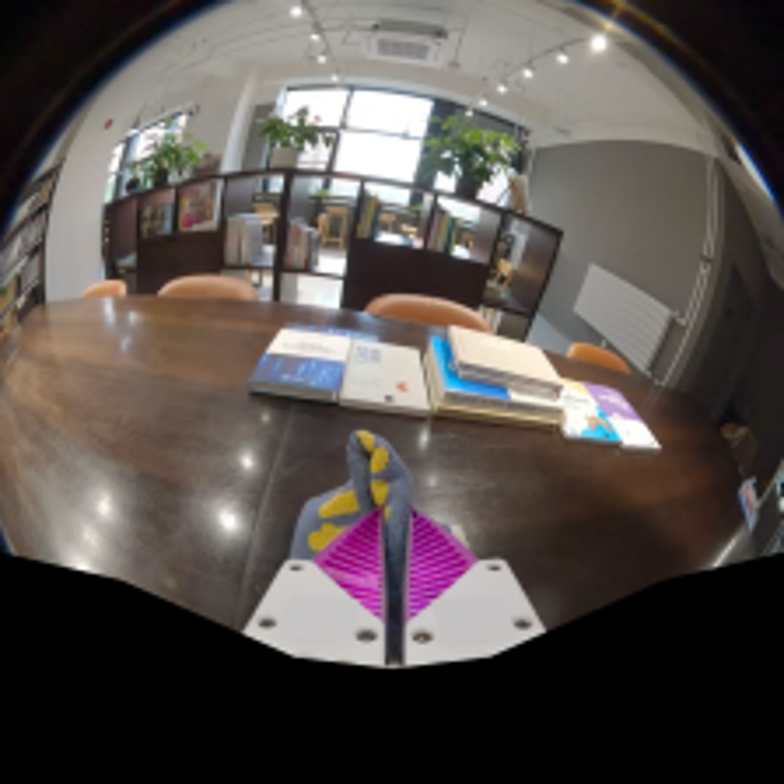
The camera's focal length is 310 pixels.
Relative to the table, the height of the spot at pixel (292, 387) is 0.024 meters.
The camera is 0.321 meters above the table.
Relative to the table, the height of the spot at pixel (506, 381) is 0.066 meters.
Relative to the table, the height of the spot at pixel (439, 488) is 0.000 meters.
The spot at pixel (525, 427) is 0.000 meters above the table.
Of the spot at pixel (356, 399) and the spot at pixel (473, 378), the spot at pixel (473, 378) is higher.
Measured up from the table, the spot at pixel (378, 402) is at 0.019 meters.
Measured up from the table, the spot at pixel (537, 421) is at 0.019 meters.
